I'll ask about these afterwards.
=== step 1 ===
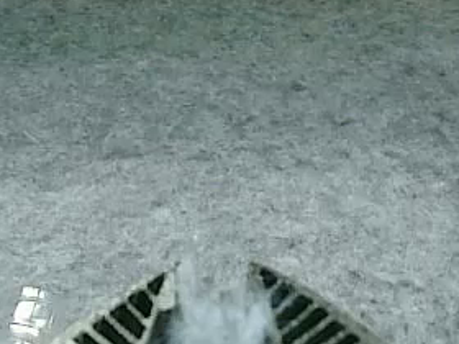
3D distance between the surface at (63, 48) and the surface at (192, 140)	9 cm
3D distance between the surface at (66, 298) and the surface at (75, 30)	16 cm
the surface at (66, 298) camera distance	25 cm
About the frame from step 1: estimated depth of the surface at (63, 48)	35 cm
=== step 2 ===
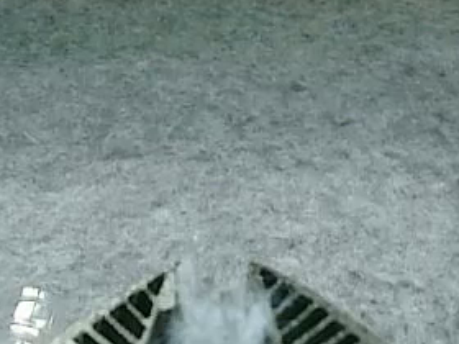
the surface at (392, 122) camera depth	35 cm
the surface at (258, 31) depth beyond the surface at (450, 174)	6 cm
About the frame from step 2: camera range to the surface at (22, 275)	25 cm
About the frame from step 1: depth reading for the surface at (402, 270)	28 cm
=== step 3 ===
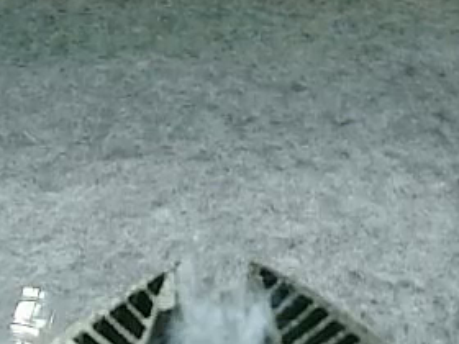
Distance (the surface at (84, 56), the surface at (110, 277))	13 cm
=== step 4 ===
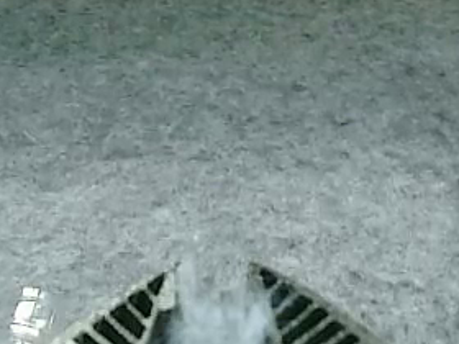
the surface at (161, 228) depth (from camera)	28 cm
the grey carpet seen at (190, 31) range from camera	38 cm
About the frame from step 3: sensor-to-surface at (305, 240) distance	28 cm
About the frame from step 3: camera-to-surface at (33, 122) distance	31 cm
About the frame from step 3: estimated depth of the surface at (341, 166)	32 cm
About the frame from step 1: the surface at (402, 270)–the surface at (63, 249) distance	12 cm
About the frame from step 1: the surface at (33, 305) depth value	24 cm
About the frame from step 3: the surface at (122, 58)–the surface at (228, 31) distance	6 cm
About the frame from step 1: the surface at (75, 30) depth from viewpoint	36 cm
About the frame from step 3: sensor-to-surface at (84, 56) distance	35 cm
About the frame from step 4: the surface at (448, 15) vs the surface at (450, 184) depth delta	11 cm
